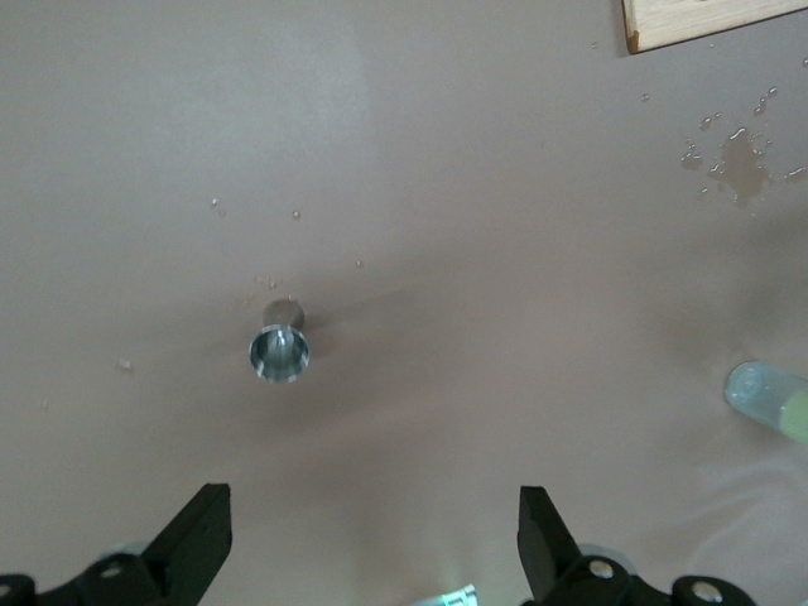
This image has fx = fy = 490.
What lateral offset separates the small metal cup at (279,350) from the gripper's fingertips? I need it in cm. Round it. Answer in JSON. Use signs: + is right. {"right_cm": -10}
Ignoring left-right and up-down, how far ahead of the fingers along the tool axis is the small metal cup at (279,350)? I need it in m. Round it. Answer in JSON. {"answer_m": 0.25}
